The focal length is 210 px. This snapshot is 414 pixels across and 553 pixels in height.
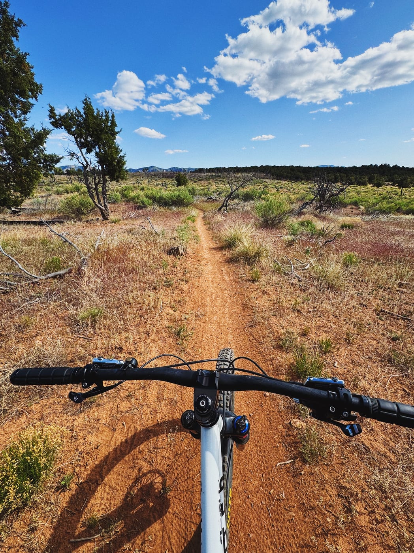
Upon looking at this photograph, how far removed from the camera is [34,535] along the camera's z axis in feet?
5.86

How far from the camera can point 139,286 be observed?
227 inches

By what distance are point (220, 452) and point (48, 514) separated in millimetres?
2072

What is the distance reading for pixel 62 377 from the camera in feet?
4.26

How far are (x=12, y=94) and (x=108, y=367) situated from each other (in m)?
17.7

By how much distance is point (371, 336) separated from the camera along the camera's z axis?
4047 millimetres

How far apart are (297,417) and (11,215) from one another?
2181 cm

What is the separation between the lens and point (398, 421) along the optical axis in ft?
3.19

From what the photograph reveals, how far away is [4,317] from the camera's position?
4266 millimetres

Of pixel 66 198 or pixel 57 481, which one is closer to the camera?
pixel 57 481

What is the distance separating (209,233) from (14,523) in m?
12.2

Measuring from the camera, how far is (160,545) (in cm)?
182

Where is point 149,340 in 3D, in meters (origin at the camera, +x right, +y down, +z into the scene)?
(-1.11, 1.25, 4.08)

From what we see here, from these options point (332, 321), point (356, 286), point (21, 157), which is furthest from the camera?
point (21, 157)

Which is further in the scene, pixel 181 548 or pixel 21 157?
pixel 21 157

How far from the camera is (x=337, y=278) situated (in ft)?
19.5

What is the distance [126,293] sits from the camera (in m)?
5.39

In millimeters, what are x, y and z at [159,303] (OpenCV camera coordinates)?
(-1174, 673, 5191)

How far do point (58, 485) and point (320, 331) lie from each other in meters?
4.44

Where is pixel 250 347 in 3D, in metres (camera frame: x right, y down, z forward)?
(0.83, 1.35, 4.00)

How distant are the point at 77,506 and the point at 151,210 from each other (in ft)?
62.4

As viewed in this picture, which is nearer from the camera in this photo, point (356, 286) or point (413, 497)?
point (413, 497)

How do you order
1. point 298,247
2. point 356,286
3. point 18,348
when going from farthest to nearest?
point 298,247
point 356,286
point 18,348
